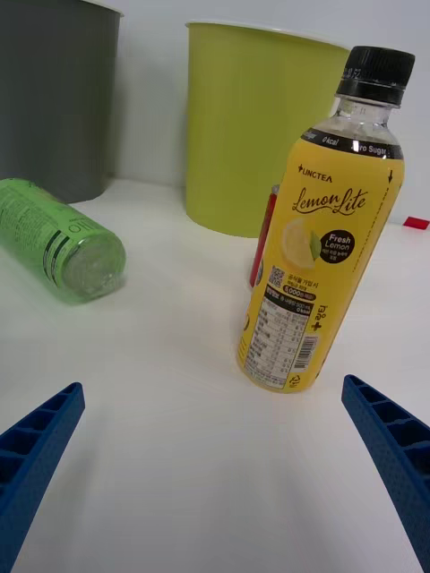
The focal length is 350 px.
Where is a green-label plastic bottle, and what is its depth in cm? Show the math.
Position in the image: (60, 238)
Opposite edges: (35, 273), (74, 209)
Size in the image = √((74 − 35)² + (273 − 209)²) = 75 px
Actual size ≈ 6.3 cm
Depth = focal length × actual size / size in the image = 350 × 6.3 / 75 = 29.4 cm
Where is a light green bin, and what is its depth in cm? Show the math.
Position in the image: (256, 126)
Opposite edges: (239, 235), (269, 30)
Size in the image = √((269 − 239)² + (235 − 30)²) = 207 px
Actual size ≈ 22.5 cm
Depth = focal length × actual size / size in the image = 350 × 22.5 / 207 = 38.0 cm
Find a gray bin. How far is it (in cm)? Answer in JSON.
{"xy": [55, 98], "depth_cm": 40.0}
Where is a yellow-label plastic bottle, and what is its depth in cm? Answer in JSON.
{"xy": [321, 242], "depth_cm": 18.5}
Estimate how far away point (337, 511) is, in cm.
18.5
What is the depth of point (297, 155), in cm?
18.2
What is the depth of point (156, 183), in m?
0.611
